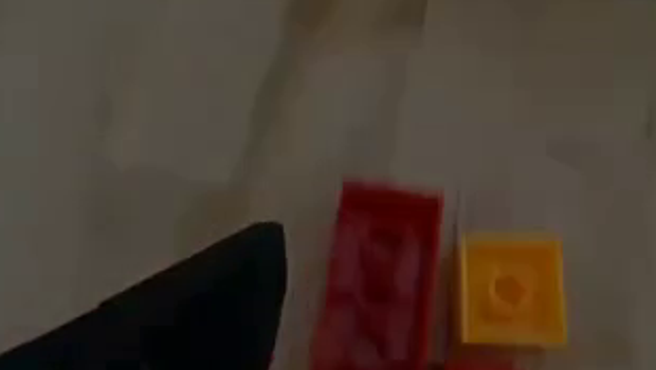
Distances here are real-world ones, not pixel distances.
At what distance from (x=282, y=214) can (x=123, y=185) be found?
51mm

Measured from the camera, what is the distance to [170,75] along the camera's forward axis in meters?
0.247

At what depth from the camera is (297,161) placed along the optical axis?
23.8 centimetres

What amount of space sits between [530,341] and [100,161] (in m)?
0.147

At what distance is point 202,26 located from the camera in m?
0.253

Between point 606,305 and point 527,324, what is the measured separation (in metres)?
0.043

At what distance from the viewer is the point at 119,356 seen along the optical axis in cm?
7.0

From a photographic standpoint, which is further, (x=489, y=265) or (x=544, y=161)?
(x=544, y=161)

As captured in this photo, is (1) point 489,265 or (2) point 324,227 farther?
(2) point 324,227

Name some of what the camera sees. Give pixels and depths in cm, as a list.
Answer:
- table (85,68): 24.7 cm
- square yellow-orange brick (513,288): 20.1 cm
- long red brick (377,292): 20.1 cm

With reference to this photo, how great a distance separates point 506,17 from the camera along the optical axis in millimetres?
257

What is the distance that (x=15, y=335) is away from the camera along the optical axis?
8.68 inches

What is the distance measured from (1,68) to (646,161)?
0.227m

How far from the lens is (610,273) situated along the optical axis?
0.226 metres

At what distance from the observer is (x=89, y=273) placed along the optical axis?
22.6 cm

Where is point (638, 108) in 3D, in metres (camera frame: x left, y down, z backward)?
(-0.118, -0.029, -0.246)

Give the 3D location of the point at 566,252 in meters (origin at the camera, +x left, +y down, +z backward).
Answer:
(-0.082, 0.024, -0.229)

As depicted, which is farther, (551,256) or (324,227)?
(324,227)
